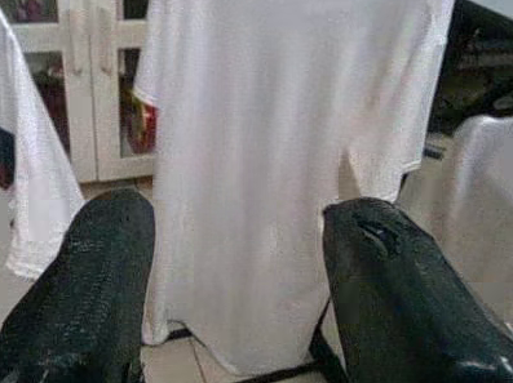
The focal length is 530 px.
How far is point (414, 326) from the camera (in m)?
0.065
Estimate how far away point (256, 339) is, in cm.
98.6
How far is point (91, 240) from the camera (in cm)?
7.8
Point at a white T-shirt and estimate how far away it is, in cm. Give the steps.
Pixel: (290, 63)
Edges: (159, 119), (405, 171)
Apparent size = √((405 - 159)² + (171 - 119)²) = 251 px
True size ≈ 34.6 cm
Depth = focal length · true size / apparent size = 530 · 34.6 / 251 = 73.1 cm
